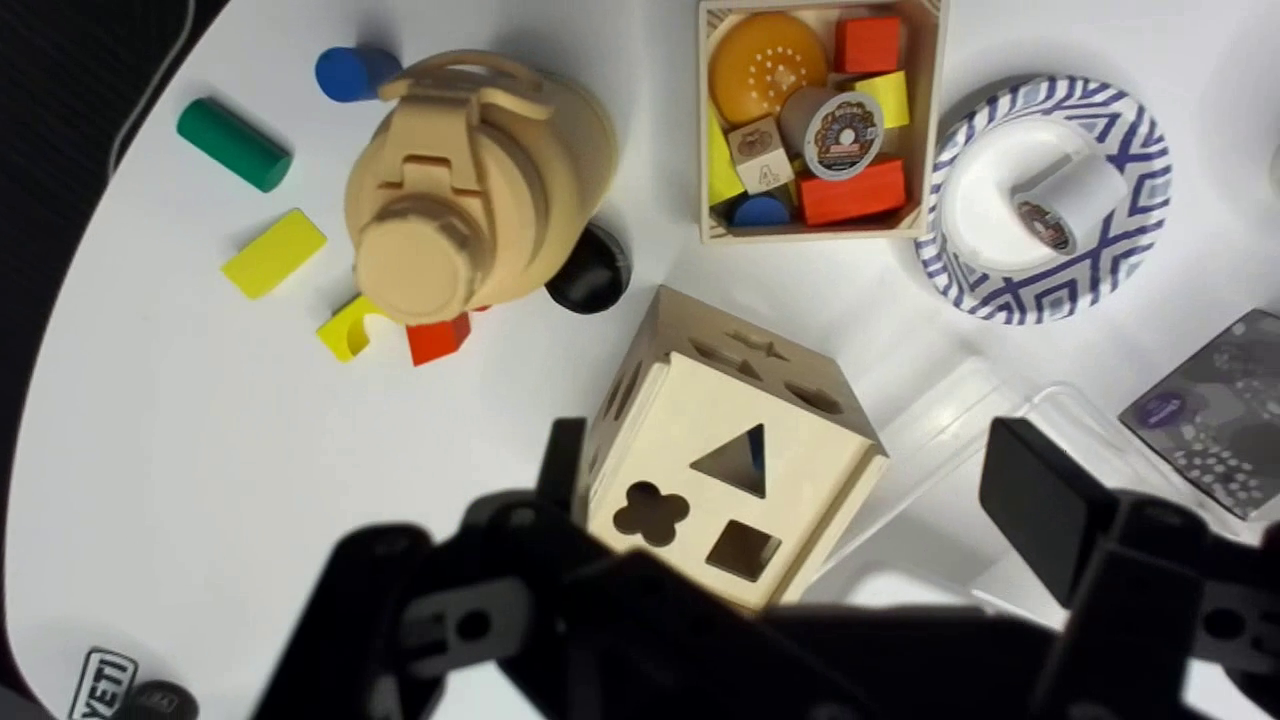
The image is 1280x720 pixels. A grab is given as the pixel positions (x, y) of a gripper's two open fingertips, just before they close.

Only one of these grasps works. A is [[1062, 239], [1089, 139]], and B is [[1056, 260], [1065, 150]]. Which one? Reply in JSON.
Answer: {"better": "B", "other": "finger_hits_object"}

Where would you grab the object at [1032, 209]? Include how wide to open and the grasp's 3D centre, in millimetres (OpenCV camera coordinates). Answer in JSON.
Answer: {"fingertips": [[1025, 155], [1095, 241]], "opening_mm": 77, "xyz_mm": [264, -103, 466]}

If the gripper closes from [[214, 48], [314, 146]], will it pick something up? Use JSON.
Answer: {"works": false, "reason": "misses"}

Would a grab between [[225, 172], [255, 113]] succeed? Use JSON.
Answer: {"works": true}

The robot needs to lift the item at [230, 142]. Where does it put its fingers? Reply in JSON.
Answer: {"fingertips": [[185, 96], [292, 189]]}

